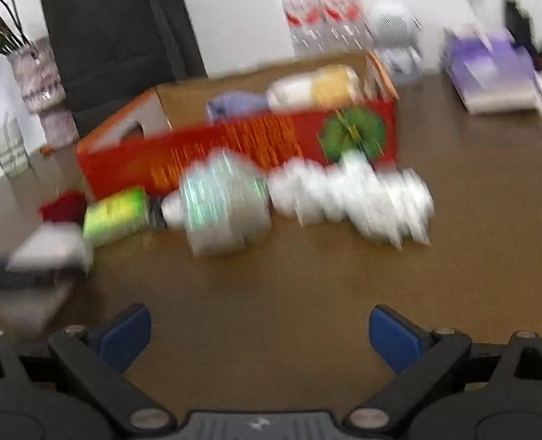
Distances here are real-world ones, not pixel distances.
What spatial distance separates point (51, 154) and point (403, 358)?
0.776m

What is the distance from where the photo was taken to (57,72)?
0.623 meters

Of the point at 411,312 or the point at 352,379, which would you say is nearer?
the point at 352,379

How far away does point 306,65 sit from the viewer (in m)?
0.484

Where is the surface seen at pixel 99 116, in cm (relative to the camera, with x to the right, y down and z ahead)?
(-32.4, -19.7, 63.5)

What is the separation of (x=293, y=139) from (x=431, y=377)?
0.270m

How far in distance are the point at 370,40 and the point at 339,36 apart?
0.050 meters

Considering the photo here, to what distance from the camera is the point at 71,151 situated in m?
0.649

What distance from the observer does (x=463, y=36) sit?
42.4 centimetres

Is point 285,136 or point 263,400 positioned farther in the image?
point 285,136

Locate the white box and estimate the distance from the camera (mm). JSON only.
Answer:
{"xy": [50, 250], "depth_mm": 257}

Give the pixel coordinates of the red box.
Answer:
(241, 155)

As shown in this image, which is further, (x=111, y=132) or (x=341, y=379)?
(x=111, y=132)

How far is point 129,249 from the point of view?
1.017 ft

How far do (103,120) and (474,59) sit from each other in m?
0.623

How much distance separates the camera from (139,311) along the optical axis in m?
0.119

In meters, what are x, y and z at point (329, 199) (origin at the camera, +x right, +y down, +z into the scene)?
(0.042, -0.015, 0.272)

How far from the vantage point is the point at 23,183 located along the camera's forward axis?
57.5cm

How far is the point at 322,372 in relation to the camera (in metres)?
0.178
